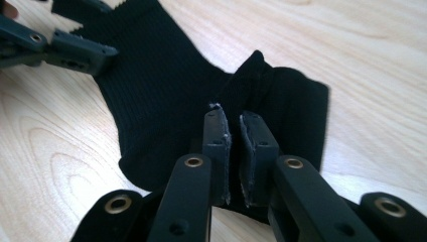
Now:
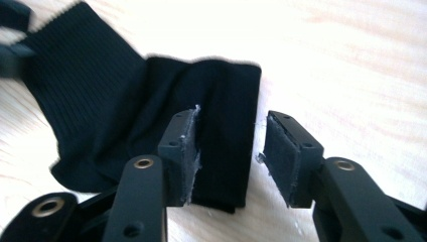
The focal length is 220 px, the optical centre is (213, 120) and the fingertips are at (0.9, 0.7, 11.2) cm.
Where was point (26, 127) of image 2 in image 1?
[85, 111]
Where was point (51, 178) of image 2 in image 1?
[118, 171]
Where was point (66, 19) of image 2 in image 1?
[132, 6]
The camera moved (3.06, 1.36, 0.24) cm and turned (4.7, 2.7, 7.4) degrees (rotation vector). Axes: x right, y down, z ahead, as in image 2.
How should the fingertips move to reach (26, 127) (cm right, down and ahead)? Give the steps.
Match in image 1: (85, 111)
Lens distortion: small
Without the rotation = (85, 111) rotated by (-4.7, -2.7, -7.4) degrees = (71, 147)
Shift in x = 71 - 26 = 45 px
Pixels from centre = 71 - 213 = -142 px
Depth = (focal length * move right - pixels from centre * move ahead) / shift = (220 * 3.06 - (-142) * 0.24) / 45 = (673.2 - (-34.08)) / 45 = 707.28 / 45 = 15.7 cm
Right of the camera: about -13.5 cm
Down from the camera: about 0.5 cm
From the fingertips = (right, down, depth) - fingertips = (-13.5, 0.5, 15.7) - (0.9, 0.7, 11.2) = (-14.4, -0.2, 4.5) cm
If I closed now, would that point be between the fingertips? no
